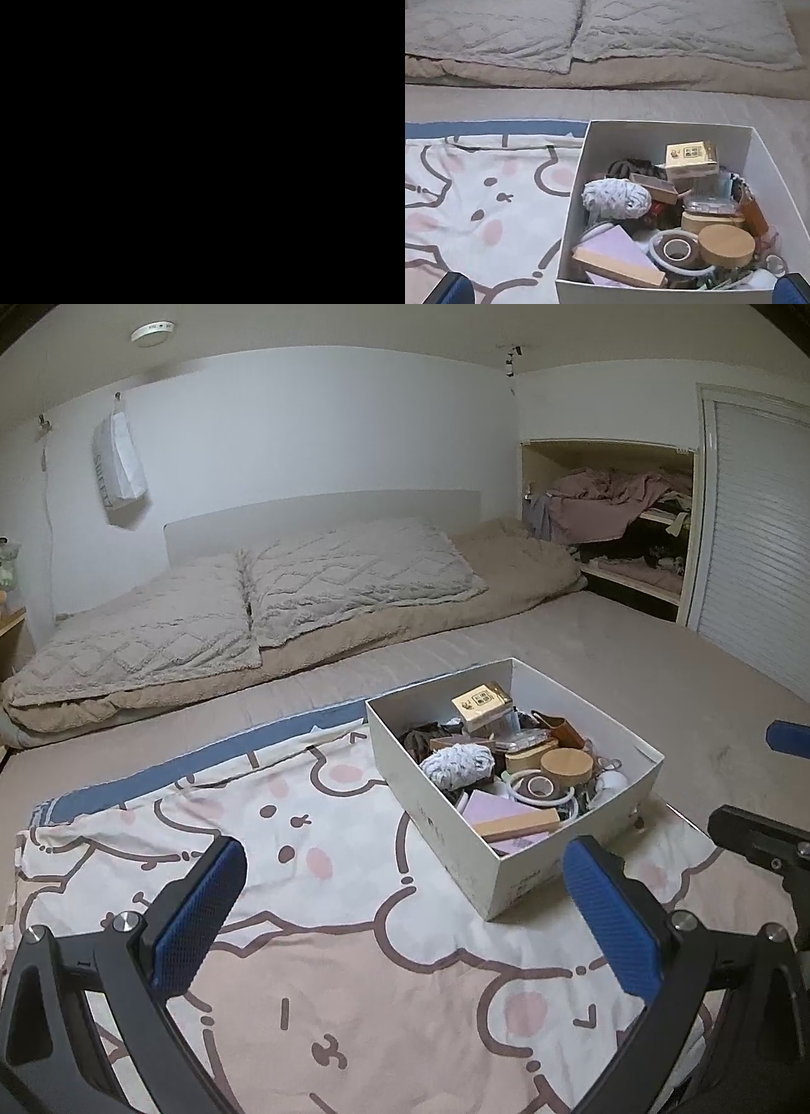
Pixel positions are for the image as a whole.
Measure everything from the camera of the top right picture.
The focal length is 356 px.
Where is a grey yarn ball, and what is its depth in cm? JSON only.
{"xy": [616, 197], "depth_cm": 40.3}
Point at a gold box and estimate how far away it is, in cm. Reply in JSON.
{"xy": [689, 155], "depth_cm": 48.5}
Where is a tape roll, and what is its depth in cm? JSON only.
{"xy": [678, 250], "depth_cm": 38.4}
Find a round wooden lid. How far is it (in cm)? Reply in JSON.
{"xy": [727, 246], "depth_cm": 37.2}
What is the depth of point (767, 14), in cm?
97.6
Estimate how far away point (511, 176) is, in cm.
58.5
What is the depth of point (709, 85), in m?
0.936
